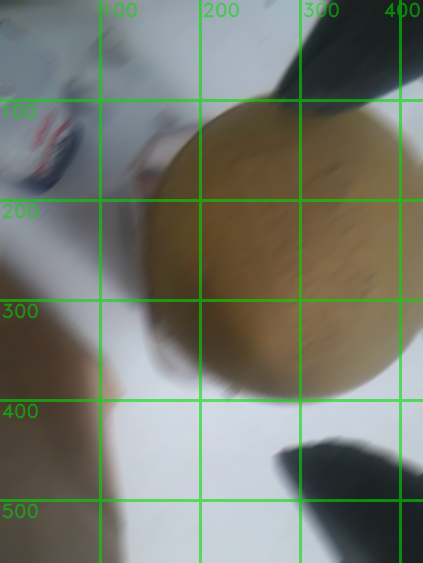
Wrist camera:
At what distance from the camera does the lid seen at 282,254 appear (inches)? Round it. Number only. 5
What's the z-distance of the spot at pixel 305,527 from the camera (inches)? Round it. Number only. 12
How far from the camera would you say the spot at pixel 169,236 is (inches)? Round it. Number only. 4
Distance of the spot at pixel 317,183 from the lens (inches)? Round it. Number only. 5
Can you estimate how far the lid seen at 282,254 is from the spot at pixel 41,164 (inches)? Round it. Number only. 6
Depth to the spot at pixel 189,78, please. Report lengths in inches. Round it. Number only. 11
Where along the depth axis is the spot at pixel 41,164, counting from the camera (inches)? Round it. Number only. 8
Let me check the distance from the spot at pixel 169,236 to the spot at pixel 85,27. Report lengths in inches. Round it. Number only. 8
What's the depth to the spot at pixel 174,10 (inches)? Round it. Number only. 11
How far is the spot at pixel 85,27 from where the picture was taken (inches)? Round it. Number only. 10
